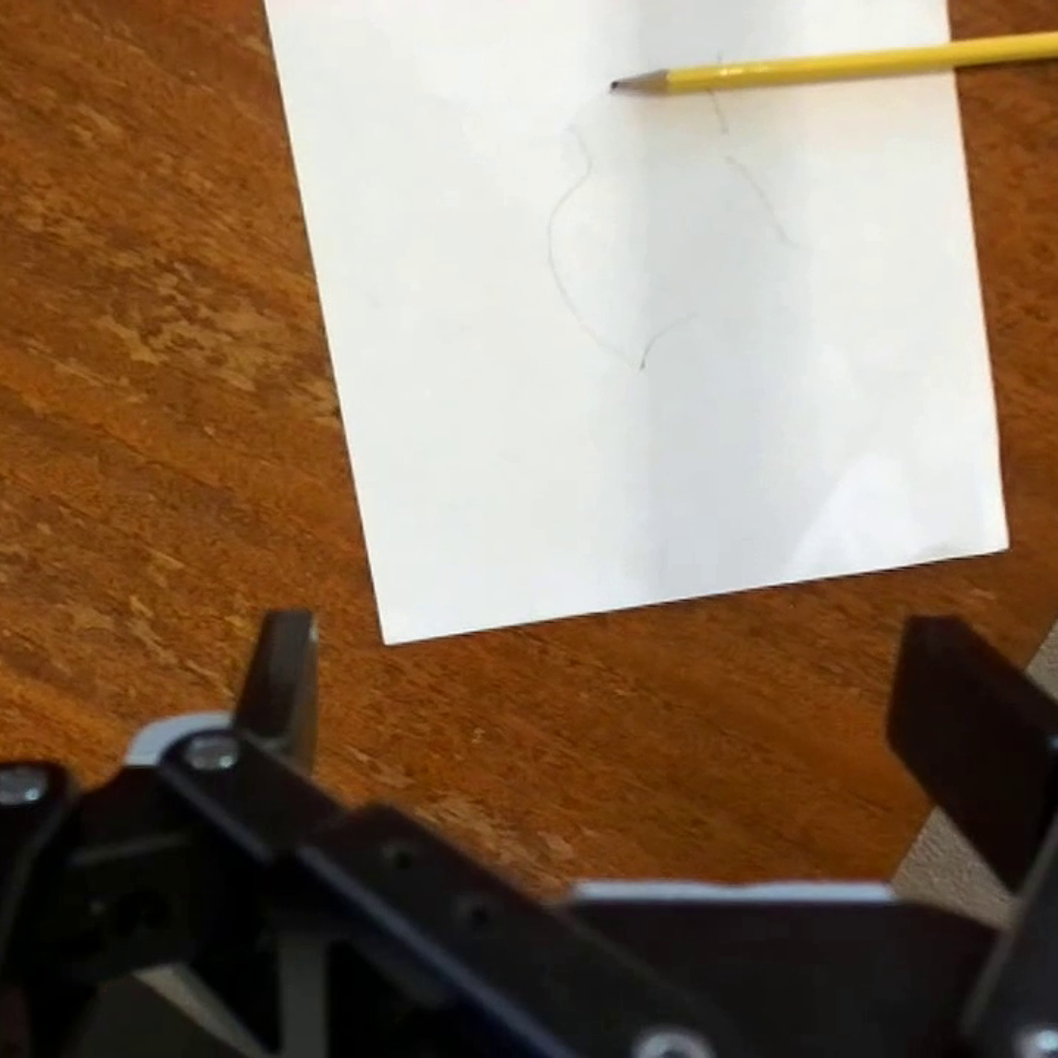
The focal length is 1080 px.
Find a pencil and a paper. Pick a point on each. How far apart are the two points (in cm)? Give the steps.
Pencil: pixel (897, 60), depth ≈ 34.8 cm
Paper: pixel (654, 331), depth ≈ 36.9 cm
Difference across the image ≈ 11.1 cm
Depth difference = 36.9 - 34.8 = 2.1 cm
Total distance = √(difference across the image² + depth difference²) = √(11.1² + 2.1²) = 11.3 cm
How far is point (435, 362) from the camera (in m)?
0.378
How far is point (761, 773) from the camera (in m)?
0.387
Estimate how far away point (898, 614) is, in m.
0.374
